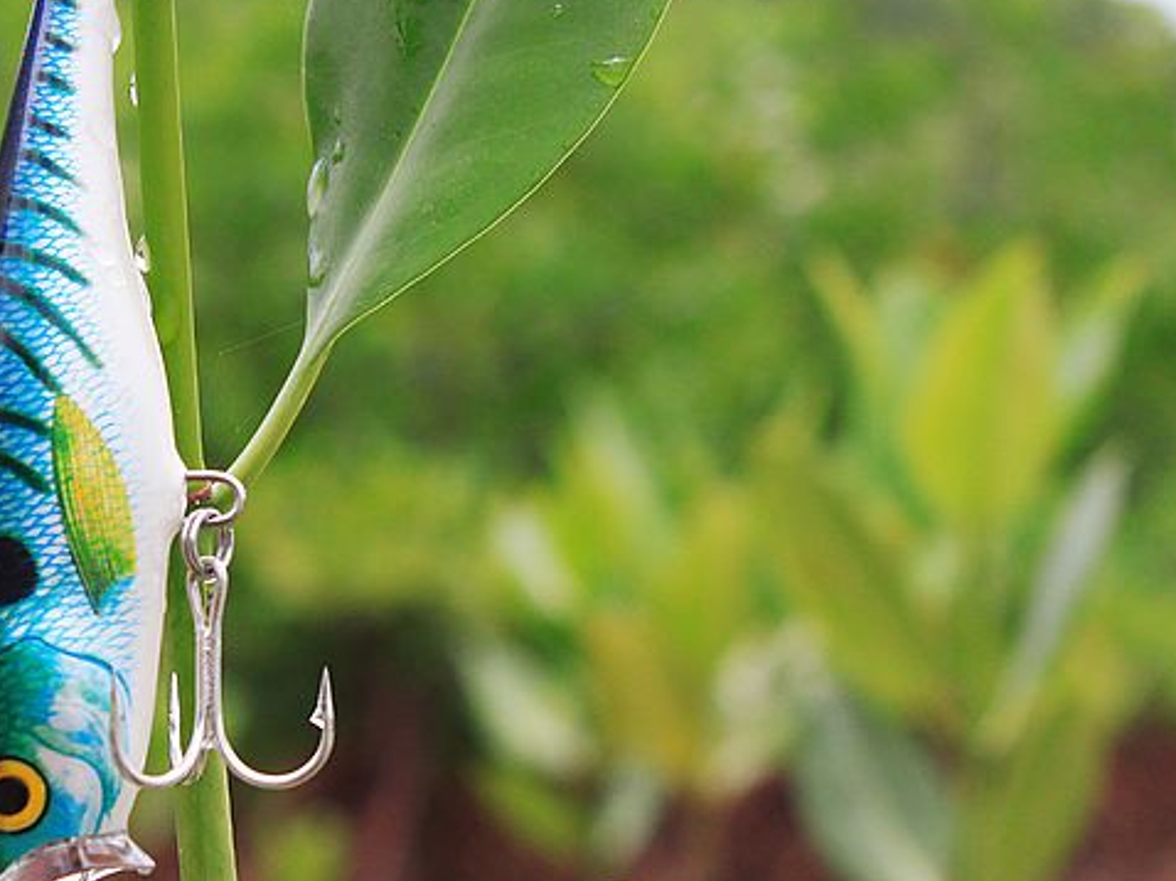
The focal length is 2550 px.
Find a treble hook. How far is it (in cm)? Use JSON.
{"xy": [212, 663], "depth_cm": 23.2}
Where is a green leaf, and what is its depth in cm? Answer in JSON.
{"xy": [1059, 591], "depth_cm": 90.8}
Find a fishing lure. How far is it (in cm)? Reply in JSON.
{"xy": [77, 431], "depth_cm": 22.2}
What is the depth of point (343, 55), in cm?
26.2
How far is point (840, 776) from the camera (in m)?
0.975
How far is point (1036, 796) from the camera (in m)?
0.898
